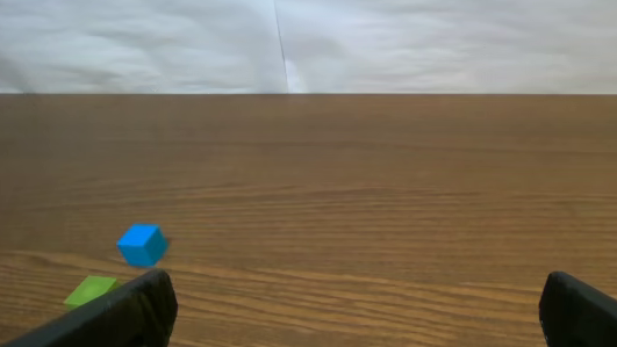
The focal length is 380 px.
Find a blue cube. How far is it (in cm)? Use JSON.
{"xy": [142, 244], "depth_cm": 33.1}
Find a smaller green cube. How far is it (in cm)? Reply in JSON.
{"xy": [95, 286], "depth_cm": 28.9}
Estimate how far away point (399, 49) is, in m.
0.588
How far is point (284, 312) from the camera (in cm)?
29.4
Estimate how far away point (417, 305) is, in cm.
29.2
